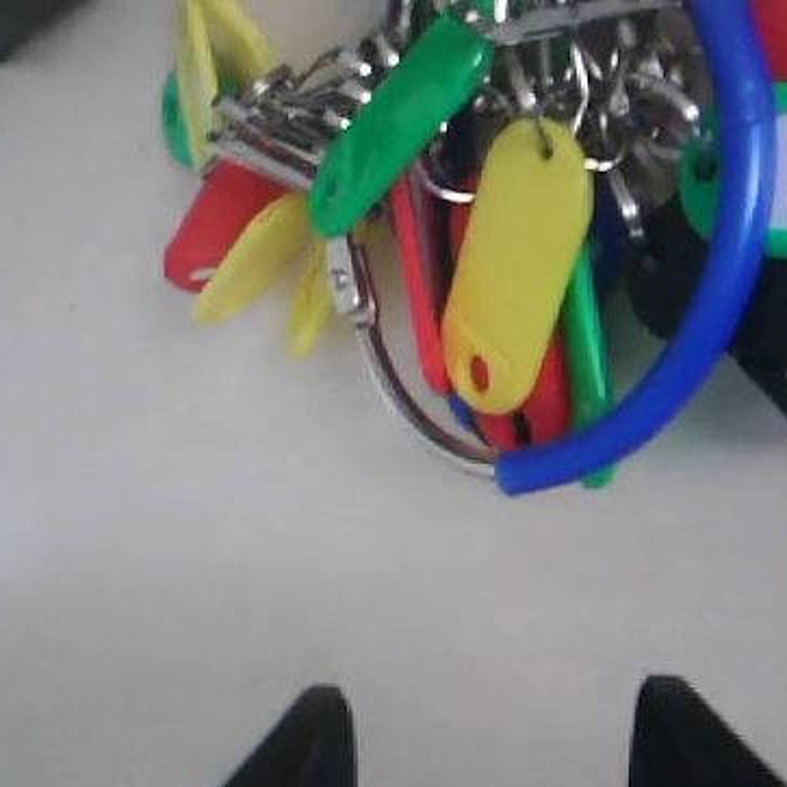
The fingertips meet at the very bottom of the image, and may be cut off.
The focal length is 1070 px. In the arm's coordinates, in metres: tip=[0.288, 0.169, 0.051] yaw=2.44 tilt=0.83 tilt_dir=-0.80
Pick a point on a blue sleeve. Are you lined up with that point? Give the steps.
Blue sleeve: pixel (703, 306)
Going straight down, the gripper lands at: (754, 631)
Error right in the image ≈ -0.005 m
Error up in the image ≈ 0.047 m
Image right, in the arm's axes = (cos(yaw), sin(yaw)) = (cos(2.44), sin(2.44)) = (-0.764, 0.645)
Image up, in the arm's axes = (-sin(yaw), cos(yaw)) = (-0.645, -0.764)
Move = error right * image right + error up * image up = -0.005 * (-0.764, 0.645) + 0.047 * (-0.645, -0.764) = (-0.026, -0.039) m
Goal = tip + move = (0.288, 0.169) + (-0.026, -0.039) = (0.262, 0.130) m
Length of the move = sqrt((-0.026)^2 + (-0.039)^2) = 0.047 m
Lined up (within 0.02 m)? 0.047 >= 0.02, so no
